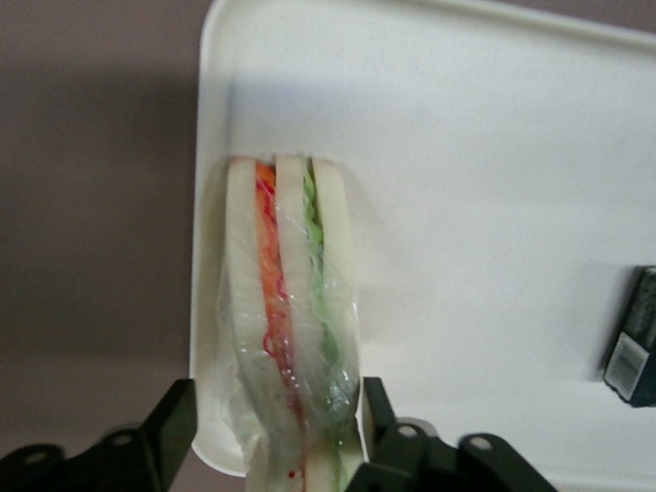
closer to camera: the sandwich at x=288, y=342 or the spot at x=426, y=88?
the sandwich at x=288, y=342

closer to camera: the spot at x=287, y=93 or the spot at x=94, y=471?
the spot at x=94, y=471

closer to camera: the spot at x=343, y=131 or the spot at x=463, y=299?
the spot at x=343, y=131

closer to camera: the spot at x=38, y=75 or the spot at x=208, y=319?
the spot at x=38, y=75

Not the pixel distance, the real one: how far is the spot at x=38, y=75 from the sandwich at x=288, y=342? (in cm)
15.4 centimeters

